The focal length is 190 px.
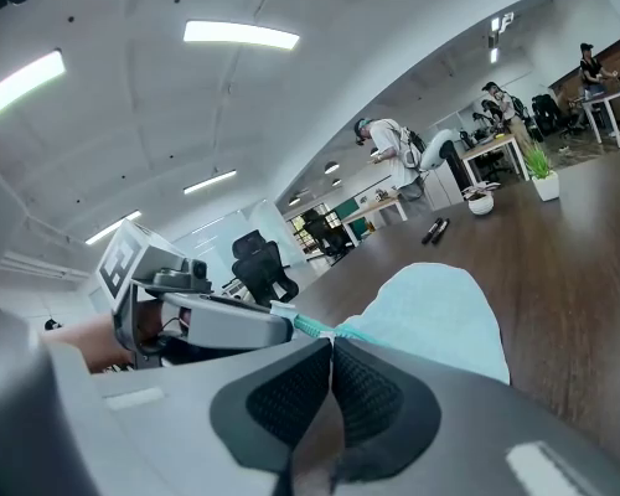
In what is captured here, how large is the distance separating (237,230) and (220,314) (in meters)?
5.336

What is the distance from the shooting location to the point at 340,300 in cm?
42.3

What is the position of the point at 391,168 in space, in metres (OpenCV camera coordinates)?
(0.800, -0.810, 1.675)

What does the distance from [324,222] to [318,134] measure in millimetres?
1809

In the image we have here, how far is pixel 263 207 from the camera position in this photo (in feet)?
18.275

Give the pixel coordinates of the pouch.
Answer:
(435, 311)

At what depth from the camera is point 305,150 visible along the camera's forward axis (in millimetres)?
3745

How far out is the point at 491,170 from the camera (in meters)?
2.407

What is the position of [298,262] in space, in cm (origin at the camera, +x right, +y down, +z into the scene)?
(-35.6, 42.7, 560.2)

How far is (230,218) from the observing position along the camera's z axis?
198.60 inches

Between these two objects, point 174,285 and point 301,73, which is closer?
point 174,285

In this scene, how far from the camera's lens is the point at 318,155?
3716 mm

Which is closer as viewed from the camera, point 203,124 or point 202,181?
point 203,124

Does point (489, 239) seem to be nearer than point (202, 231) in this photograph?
Yes

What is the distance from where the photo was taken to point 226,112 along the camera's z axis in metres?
3.001

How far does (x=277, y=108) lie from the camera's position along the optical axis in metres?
3.551

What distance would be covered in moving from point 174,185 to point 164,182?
1.181ft

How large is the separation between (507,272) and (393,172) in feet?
5.817
